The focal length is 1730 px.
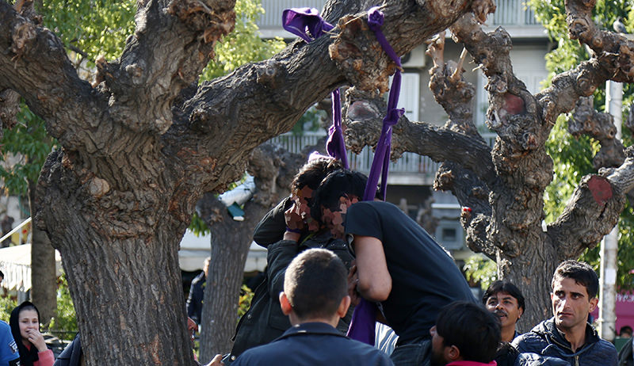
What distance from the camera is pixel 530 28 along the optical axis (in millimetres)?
42565

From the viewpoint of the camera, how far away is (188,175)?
33.9 ft

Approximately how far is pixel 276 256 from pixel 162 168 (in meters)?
2.40

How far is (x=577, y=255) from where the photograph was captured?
19301 millimetres

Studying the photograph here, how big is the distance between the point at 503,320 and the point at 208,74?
15.9 m

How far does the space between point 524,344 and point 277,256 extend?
2.59 meters

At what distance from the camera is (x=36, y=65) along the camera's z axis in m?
9.62

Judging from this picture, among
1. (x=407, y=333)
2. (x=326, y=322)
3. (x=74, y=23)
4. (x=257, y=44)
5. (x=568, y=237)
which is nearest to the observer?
(x=326, y=322)

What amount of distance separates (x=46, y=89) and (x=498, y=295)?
9.77 feet

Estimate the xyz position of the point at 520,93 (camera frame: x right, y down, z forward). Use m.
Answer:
(2.02, -0.90, 17.22)

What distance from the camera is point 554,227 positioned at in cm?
1904

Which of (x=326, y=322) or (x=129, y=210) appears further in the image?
(x=129, y=210)

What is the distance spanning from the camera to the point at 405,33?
9.71 meters

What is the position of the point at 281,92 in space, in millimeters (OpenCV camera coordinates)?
(-205, -529, 10074)

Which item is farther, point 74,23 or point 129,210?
point 74,23

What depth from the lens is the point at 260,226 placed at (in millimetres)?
8990

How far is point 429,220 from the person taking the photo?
138 ft

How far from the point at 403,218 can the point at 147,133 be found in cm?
298

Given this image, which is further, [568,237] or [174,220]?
[568,237]

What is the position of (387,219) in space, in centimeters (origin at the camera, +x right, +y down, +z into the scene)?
(28, 15, 702)

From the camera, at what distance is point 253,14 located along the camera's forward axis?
94.2 feet

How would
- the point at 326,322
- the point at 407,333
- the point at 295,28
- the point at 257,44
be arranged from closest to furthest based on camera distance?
the point at 326,322 → the point at 407,333 → the point at 295,28 → the point at 257,44

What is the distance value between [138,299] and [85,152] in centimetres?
91
